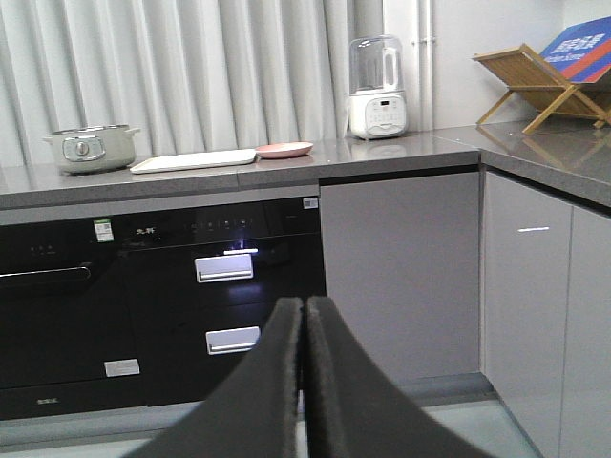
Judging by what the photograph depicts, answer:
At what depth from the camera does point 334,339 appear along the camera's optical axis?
0.307ft

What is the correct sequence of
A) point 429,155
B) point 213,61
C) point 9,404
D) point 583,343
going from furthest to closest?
point 213,61, point 9,404, point 429,155, point 583,343

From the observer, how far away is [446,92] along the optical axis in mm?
1902

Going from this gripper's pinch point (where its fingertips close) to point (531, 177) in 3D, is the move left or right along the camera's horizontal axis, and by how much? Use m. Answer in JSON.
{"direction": "right", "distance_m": 0.505}

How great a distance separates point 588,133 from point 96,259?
145.6 centimetres

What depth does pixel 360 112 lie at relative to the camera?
172.9 cm

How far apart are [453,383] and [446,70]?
1170 millimetres

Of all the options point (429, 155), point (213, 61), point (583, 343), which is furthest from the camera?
point (213, 61)

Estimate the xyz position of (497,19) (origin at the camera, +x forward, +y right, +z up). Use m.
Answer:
(1.839, 0.740, 0.754)

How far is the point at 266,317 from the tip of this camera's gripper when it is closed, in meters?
1.360

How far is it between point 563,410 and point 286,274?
0.763 meters

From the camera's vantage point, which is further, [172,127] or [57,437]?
[172,127]

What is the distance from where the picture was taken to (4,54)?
5.958ft

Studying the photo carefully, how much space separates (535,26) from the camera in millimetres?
1851

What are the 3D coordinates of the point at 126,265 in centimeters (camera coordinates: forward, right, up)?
(137.5, -51.8, -14.8)

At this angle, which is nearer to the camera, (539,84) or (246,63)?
(539,84)

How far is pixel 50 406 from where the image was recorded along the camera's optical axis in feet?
4.858

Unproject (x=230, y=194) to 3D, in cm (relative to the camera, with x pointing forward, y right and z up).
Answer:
(133.5, -21.2, 5.8)

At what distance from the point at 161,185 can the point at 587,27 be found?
5.044 ft

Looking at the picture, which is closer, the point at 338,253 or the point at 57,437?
the point at 338,253

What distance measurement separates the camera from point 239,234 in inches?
53.97

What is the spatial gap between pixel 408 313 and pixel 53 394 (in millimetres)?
1119

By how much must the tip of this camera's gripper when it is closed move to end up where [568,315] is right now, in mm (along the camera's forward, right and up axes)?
(867, 543, -179)

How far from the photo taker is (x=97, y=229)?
52.84 inches

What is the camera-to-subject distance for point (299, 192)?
1.346 m

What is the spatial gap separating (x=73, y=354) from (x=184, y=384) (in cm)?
34.4

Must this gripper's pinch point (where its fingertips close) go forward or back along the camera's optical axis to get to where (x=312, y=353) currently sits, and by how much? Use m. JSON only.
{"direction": "back", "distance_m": 0.027}
